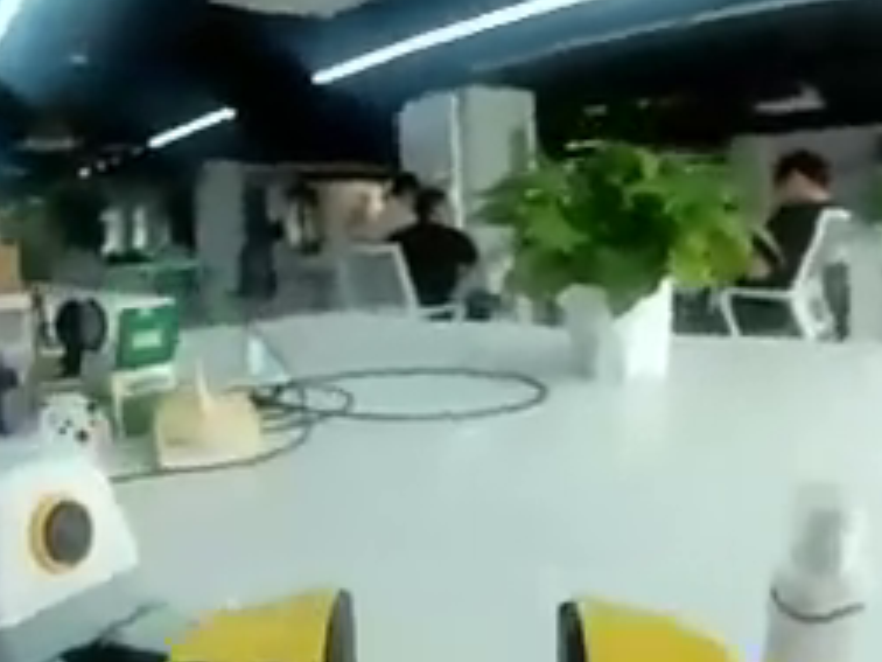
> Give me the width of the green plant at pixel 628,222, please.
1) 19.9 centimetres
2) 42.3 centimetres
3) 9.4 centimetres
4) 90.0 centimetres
1) 19.9 centimetres
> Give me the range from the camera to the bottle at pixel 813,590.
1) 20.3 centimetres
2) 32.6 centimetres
1) 20.3 centimetres
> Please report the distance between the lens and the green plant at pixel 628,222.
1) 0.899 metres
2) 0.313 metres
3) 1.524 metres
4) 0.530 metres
1) 0.899 metres
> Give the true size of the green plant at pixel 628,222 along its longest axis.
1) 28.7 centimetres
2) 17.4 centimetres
1) 28.7 centimetres
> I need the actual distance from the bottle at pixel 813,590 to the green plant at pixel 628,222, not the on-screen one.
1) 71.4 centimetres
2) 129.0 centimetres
1) 71.4 centimetres
